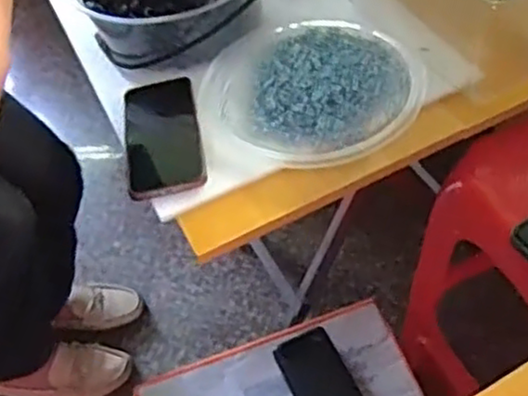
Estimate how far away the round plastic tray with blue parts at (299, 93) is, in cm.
74.3
